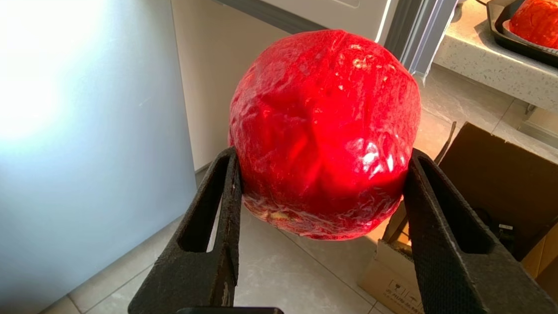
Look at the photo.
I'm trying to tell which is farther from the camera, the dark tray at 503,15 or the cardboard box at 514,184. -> the cardboard box
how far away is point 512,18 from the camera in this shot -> 40.5 cm
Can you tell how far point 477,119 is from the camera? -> 172.1 cm
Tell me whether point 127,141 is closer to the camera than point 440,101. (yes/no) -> yes
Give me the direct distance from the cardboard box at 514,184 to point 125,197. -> 116.9 cm
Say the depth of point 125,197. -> 89.7 cm
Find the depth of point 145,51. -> 72.2 cm
